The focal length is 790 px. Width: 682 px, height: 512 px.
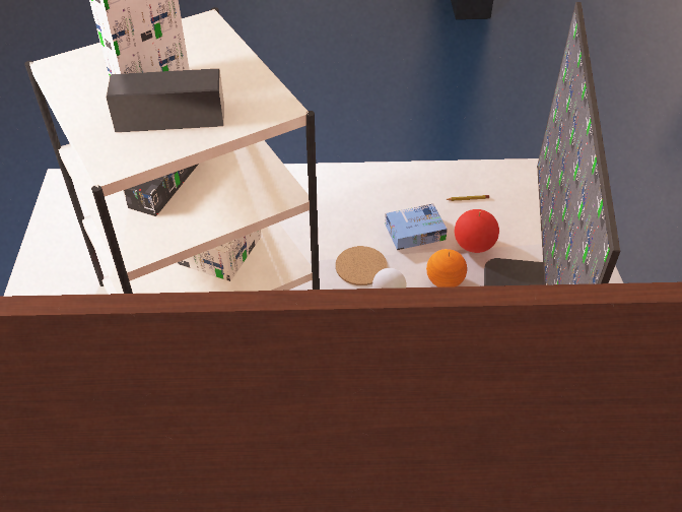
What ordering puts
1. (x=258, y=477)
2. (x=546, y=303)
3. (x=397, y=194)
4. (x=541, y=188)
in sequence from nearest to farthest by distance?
(x=546, y=303)
(x=258, y=477)
(x=541, y=188)
(x=397, y=194)

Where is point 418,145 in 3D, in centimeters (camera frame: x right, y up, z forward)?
(25.6, 36.3, 259.9)

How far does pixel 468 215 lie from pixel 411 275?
14.5 centimetres

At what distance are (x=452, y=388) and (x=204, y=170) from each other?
0.565 m

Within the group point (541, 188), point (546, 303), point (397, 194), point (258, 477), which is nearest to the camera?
point (546, 303)

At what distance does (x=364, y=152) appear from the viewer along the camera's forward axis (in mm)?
2574

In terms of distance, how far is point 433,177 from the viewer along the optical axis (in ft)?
5.109

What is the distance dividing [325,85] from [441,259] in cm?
165.1

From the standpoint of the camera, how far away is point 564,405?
0.708 meters

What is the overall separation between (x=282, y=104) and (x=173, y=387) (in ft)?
1.417

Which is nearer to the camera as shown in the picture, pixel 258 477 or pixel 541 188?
pixel 258 477

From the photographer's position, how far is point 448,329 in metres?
0.623

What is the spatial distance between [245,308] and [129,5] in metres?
0.461

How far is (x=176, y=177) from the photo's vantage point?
3.488 ft

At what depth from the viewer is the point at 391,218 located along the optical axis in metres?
1.435

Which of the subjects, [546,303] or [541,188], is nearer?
[546,303]

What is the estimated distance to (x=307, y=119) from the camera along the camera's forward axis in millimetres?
961

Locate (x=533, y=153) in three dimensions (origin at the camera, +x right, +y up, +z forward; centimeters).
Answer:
(62.4, 33.1, 256.9)

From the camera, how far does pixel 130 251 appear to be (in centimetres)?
99.9

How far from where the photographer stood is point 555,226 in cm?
118.3

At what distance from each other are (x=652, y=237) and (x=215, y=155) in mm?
1739

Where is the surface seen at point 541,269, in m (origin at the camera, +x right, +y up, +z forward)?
(0.348, -0.024, 1.375)
